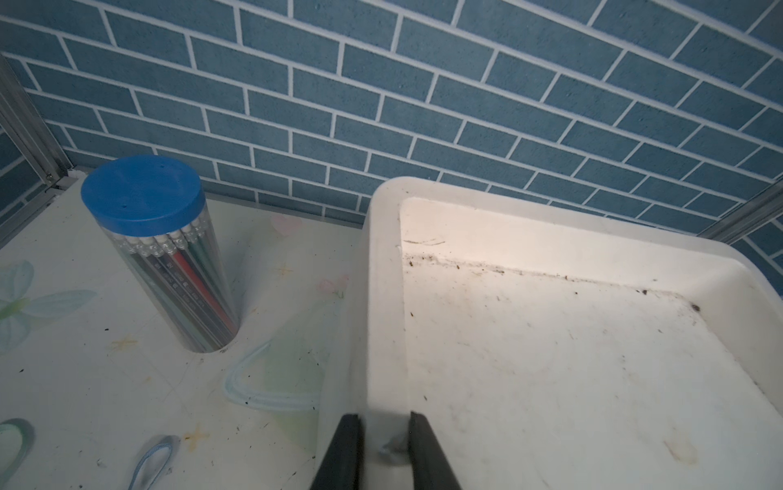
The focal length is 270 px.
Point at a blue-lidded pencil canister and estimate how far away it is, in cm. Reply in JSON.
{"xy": [142, 196], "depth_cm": 18.9}
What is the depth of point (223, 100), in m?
0.380
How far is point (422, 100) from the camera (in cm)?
37.1
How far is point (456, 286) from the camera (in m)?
0.152
